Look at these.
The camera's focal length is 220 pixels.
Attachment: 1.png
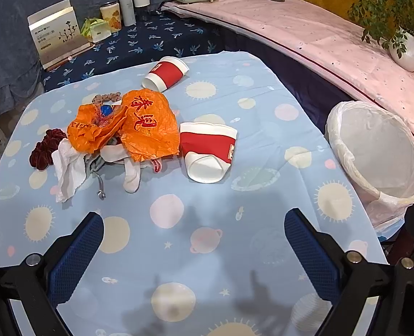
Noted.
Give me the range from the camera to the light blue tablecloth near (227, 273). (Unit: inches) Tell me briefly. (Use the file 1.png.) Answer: Somewhere near 9.4 inches.
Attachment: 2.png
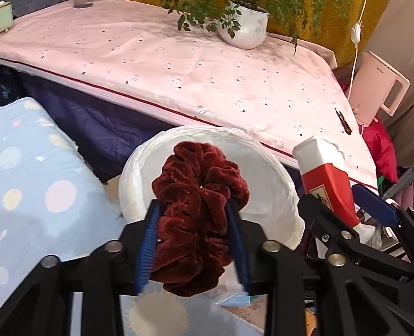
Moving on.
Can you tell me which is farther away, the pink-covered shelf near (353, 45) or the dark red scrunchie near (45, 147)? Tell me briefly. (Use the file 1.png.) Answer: Probably the pink-covered shelf.
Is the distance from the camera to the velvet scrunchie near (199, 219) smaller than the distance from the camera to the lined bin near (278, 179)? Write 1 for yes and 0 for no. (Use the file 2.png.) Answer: 1
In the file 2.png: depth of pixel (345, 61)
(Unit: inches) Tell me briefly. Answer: 27.6 inches from the camera.
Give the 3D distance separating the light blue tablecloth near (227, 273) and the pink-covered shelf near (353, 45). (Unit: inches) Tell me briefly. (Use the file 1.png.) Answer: I'd say 31.1 inches.
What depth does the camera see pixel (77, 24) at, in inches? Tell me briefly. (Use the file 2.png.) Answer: Roughly 20.9 inches from the viewpoint.
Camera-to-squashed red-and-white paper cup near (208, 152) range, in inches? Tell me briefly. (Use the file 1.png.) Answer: Maybe 11.7 inches.
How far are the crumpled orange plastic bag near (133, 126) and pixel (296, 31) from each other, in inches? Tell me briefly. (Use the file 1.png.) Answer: approx 25.0 inches
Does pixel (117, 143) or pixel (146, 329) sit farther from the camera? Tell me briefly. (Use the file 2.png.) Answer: The farther one is pixel (117, 143).
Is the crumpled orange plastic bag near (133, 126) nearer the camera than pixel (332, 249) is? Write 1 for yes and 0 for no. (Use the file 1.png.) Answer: 0
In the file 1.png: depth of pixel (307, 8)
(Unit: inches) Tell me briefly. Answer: About 32.9 inches.
